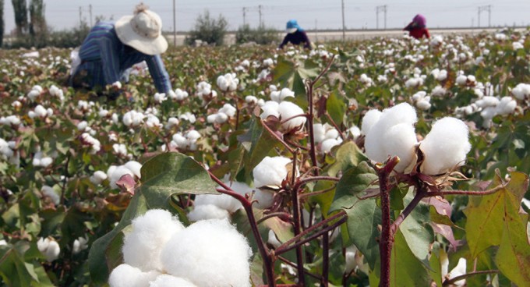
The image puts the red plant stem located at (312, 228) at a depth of 97.0 centimetres.
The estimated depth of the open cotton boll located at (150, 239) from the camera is 81.3 centimetres.
